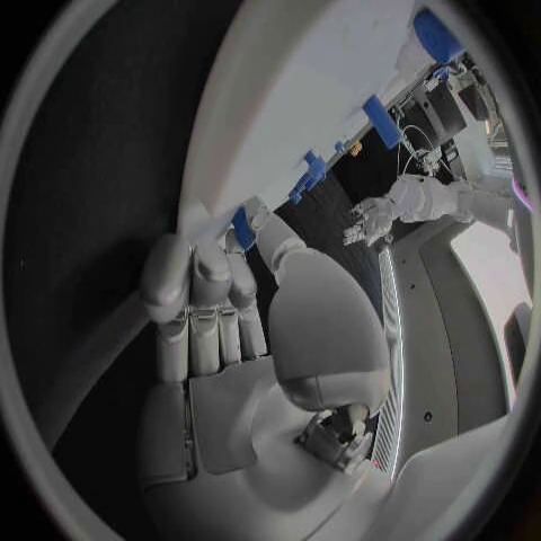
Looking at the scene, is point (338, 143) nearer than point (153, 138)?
No

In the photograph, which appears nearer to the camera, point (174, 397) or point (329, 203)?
point (174, 397)

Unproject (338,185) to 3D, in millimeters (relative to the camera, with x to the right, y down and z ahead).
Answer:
(1120, -1051, 2057)

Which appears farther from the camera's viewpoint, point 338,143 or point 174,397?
point 338,143

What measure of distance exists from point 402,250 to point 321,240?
1930 millimetres

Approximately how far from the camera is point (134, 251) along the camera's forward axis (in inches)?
2.38

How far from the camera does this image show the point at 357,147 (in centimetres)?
142.5

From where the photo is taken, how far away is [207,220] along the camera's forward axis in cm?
9.9

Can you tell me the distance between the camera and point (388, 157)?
160.9 centimetres

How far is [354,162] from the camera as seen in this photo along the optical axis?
6.300ft

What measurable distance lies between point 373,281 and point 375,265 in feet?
1.452

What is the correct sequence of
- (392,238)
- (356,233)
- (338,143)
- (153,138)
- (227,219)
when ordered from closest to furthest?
1. (153,138)
2. (227,219)
3. (338,143)
4. (356,233)
5. (392,238)

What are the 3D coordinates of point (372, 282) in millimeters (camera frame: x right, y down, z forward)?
(1400, 127, 1715)

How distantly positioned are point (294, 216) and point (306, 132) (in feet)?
3.475

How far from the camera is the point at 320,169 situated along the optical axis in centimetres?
9.1

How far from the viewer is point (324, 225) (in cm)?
130.5

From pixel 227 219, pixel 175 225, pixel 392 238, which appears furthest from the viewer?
pixel 392 238

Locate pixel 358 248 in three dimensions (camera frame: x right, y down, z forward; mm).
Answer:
(1198, -225, 1743)

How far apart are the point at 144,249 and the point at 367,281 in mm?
2041

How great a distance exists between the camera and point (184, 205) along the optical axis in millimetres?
65

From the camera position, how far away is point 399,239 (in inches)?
81.94

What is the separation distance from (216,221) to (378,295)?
89.08 inches
